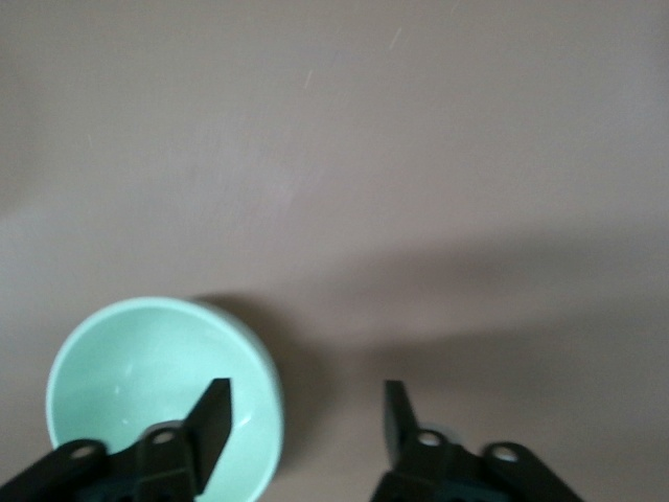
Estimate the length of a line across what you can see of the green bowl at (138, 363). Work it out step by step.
Physical size ≈ 13.5 cm
Edge pixels: (61, 349), (283, 433)
Size in the image = √((283 - 61)² + (433 - 349)²) = 237 px
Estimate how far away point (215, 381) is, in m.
0.151
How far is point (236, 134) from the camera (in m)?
0.257
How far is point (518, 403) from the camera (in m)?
0.249
